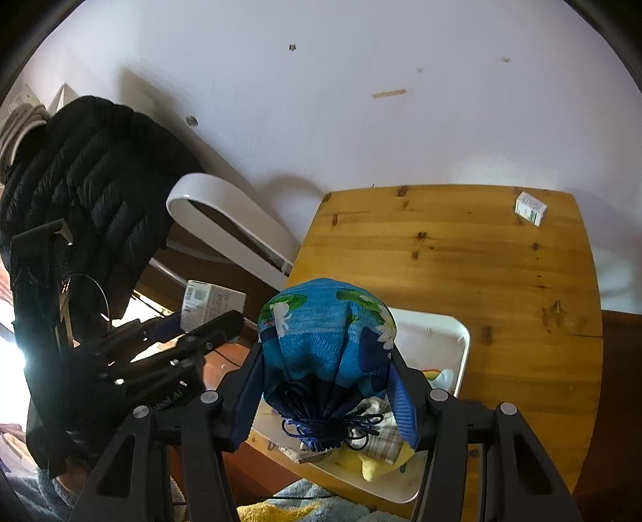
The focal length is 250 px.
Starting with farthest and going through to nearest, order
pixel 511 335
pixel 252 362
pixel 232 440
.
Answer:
pixel 511 335, pixel 252 362, pixel 232 440

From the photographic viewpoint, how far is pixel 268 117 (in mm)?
482

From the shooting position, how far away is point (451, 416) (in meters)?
0.062

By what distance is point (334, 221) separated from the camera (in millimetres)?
586

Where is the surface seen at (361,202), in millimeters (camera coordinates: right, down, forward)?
(110, -194, 574)

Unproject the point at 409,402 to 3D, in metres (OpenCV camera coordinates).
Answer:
(0.032, 0.039, 0.074)

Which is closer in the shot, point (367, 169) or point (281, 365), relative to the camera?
point (281, 365)

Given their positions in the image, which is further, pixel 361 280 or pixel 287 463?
pixel 361 280

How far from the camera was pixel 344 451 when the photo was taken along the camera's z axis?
0.312 metres

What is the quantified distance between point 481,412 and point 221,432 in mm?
85

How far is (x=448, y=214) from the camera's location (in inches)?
17.67

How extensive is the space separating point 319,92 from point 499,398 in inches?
24.50

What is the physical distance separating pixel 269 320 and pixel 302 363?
0.081 feet

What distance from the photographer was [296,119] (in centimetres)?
47.3

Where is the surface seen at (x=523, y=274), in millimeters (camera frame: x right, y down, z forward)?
(354, -18, 322)

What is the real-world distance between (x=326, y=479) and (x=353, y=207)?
22.10 inches

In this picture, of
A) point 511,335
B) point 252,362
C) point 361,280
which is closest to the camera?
point 252,362

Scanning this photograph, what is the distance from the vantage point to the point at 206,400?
2.94 inches

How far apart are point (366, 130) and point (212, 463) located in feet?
1.834

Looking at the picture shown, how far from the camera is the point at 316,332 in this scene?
98 mm

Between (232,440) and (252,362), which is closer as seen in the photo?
(232,440)

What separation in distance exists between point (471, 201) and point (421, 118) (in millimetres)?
197

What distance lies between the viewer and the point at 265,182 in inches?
27.63
